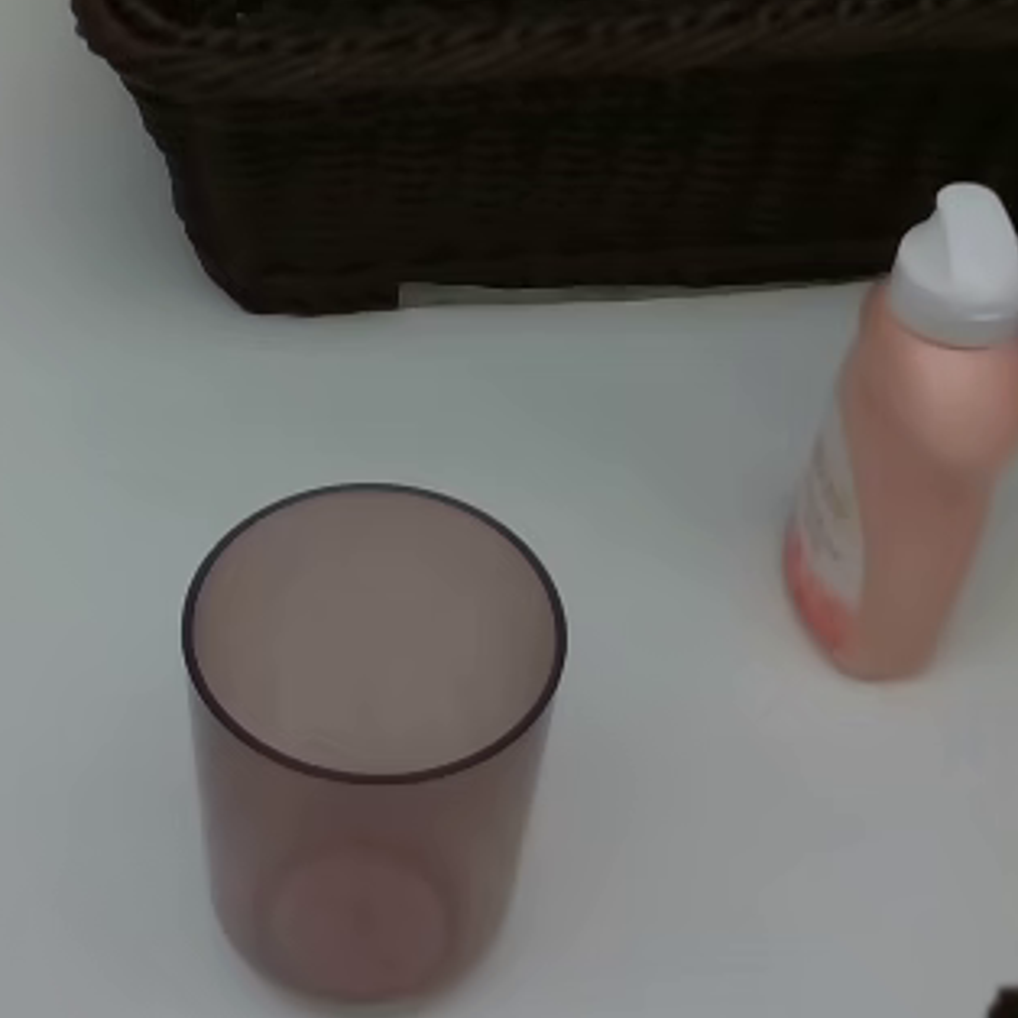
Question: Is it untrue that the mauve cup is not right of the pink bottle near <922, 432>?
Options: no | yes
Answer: no

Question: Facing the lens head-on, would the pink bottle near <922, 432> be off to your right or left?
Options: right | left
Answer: left

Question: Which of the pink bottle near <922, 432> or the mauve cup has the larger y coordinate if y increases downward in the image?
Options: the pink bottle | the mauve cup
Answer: the mauve cup

